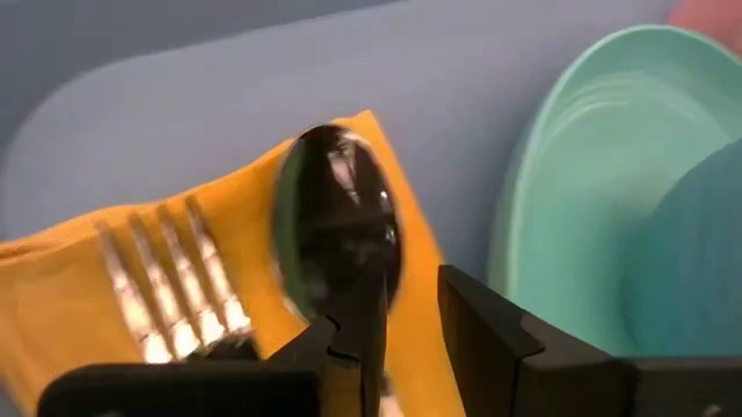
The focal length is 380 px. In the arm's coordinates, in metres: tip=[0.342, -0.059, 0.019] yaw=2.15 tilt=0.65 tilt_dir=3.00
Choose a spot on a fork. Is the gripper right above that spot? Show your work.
Fork: at (174, 284)
Going straight down, the gripper lands at: (400, 277)
Error right in the image ≈ -0.062 m
Error up in the image ≈ -0.001 m
Image right, in the arm's axes = (cos(yaw), sin(yaw)) = (cos(2.15), sin(2.15)) = (-0.547, 0.837)
Image up, in the arm's axes = (-sin(yaw), cos(yaw)) = (-0.837, -0.547)
Move = error right × image right + error up × image up = -0.062 × (-0.547, 0.837) + (-0.001) × (-0.837, -0.547) = (0.035, -0.051) m
Target = tip + move = (0.342, -0.059) + (0.035, -0.051) = (0.377, -0.110) m
Distance to move = √(0.035² + (-0.051)²) = 0.062 m
Lined up (within 0.02 m)? 0.062 ≥ 0.02, so no
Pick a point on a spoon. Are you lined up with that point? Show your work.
Spoon: at (336, 236)
Going straight down, the gripper lands at: (400, 277)
Error right in the image ≈ -0.021 m
Error up in the image ≈ 0.011 m
Image right, in the arm's axes = (cos(yaw), sin(yaw)) = (cos(2.15), sin(2.15)) = (-0.547, 0.837)
Image up, in the arm's axes = (-sin(yaw), cos(yaw)) = (-0.837, -0.547)
Move = error right × image right + error up × image up = -0.021 × (-0.547, 0.837) + 0.011 × (-0.837, -0.547) = (0.002, -0.024) m
Target = tip + move = (0.342, -0.059) + (0.002, -0.024) = (0.344, -0.083) m
Distance to move = √(0.002² + (-0.024)²) = 0.024 m
Lined up (within 0.02 m)? 0.024 ≥ 0.02, so no
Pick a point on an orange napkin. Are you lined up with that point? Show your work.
Orange napkin: at (58, 313)
Going straight down, the gripper lands at: (400, 277)
Error right in the image ≈ -0.086 m
Error up in the image ≈ -0.007 m
Image right, in the arm's axes = (cos(yaw), sin(yaw)) = (cos(2.15), sin(2.15)) = (-0.547, 0.837)
Image up, in the arm's axes = (-sin(yaw), cos(yaw)) = (-0.837, -0.547)
Move = error right × image right + error up × image up = -0.086 × (-0.547, 0.837) + (-0.007) × (-0.837, -0.547) = (0.053, -0.068) m
Target = tip + move = (0.342, -0.059) + (0.053, -0.068) = (0.395, -0.127) m
Distance to move = √(0.053² + (-0.068)²) = 0.086 m
Lined up (within 0.02 m)? 0.086 ≥ 0.02, so no
